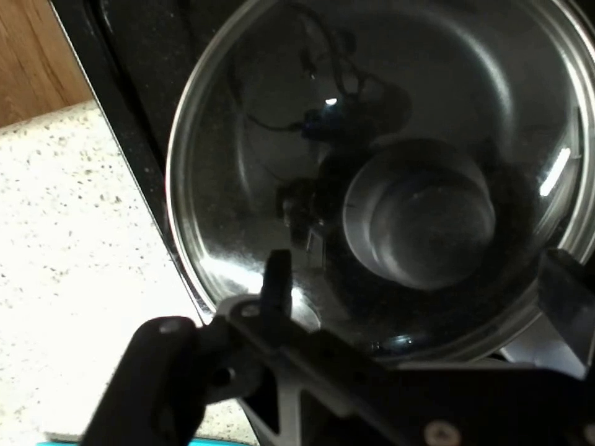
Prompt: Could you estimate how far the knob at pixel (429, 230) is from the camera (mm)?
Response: It's about 144 millimeters away.

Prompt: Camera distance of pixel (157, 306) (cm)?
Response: 38.3 centimeters.

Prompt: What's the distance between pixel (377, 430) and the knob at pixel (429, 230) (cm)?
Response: approx 8.4 centimeters

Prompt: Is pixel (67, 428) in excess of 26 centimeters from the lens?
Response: Yes.

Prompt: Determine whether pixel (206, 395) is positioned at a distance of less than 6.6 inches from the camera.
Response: Yes.

